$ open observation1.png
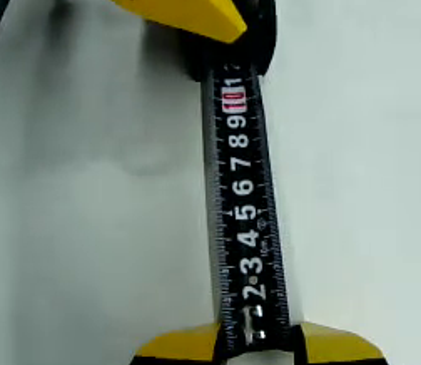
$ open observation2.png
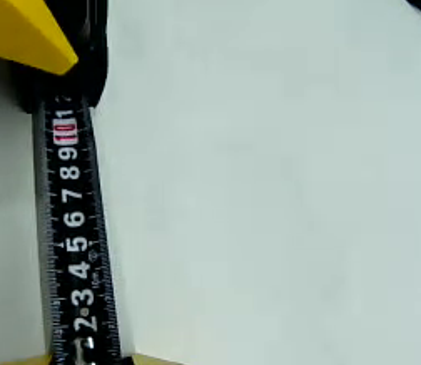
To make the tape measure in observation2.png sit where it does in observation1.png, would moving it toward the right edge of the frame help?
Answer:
yes
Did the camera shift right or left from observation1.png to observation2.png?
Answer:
right
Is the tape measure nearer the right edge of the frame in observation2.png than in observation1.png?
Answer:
no
